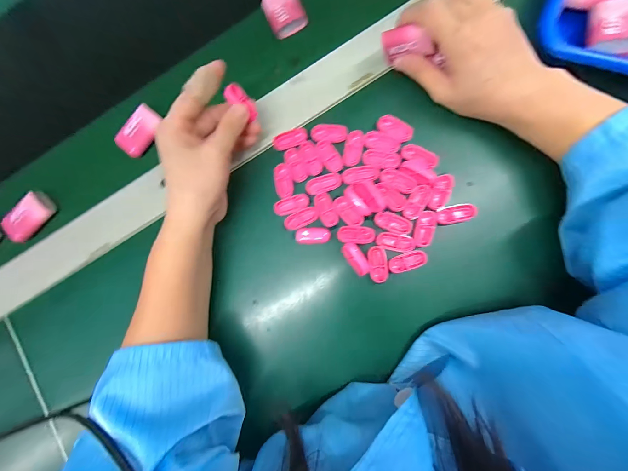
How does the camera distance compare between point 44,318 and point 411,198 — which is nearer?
point 411,198

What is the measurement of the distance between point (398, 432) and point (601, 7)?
384 mm

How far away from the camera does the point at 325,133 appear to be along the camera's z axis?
0.267 metres

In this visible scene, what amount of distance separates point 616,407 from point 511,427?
0.202ft

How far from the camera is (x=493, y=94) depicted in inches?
8.71

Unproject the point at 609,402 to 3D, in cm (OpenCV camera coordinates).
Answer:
(14.7, 8.3, 13.3)

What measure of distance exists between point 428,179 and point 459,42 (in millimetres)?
104

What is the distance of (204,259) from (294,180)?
0.113 metres

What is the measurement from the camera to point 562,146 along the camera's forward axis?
0.709 feet

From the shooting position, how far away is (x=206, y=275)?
0.244 m

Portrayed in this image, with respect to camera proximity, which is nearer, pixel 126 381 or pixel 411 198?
pixel 126 381

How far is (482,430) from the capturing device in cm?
17.8

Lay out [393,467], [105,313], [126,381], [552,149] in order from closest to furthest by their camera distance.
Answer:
[393,467]
[126,381]
[552,149]
[105,313]

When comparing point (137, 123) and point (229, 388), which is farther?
point (137, 123)

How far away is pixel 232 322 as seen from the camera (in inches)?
11.06

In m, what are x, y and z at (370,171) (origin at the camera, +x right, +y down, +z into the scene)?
(0.055, -0.062, 0.258)

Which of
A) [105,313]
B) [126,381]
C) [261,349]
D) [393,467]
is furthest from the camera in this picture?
[105,313]

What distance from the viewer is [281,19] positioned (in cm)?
27.8

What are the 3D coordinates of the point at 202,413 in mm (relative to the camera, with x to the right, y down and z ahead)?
(-84, 134, 201)

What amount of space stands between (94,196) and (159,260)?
0.221m

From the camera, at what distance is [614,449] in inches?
5.13

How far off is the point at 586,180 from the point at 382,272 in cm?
17.3

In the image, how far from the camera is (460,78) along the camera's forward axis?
223mm
